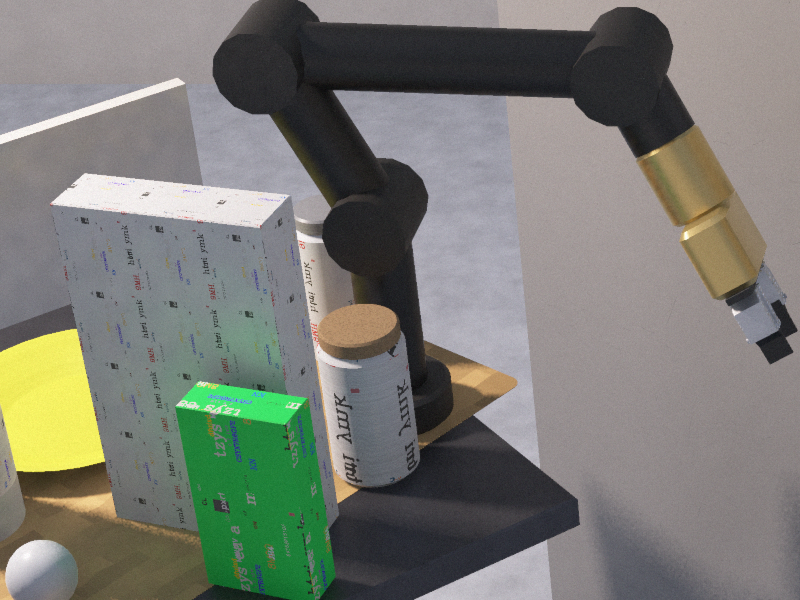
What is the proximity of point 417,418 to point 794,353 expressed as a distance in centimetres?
38.4

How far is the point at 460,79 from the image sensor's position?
1732 mm

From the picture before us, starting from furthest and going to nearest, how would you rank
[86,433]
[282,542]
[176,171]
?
[176,171]
[86,433]
[282,542]

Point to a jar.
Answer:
(367, 395)

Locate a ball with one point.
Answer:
(41,572)

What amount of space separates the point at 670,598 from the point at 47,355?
2.555 ft

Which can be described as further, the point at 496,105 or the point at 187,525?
the point at 496,105

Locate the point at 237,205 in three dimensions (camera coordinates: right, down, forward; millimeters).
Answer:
(-122, -71, 1624)

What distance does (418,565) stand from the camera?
1.708m

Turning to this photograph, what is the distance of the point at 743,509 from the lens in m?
2.182

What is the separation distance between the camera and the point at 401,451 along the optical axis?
5.879ft

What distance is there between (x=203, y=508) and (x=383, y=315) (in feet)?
0.737

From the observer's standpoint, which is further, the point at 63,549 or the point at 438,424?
the point at 438,424

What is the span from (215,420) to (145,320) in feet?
0.372

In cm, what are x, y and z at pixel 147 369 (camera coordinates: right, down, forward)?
(-20.0, 5.5, 170.9)

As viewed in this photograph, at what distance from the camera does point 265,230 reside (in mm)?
1598

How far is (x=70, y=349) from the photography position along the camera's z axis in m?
2.030

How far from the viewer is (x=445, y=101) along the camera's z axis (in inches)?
170.00

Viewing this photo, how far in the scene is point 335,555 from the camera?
5.681 feet
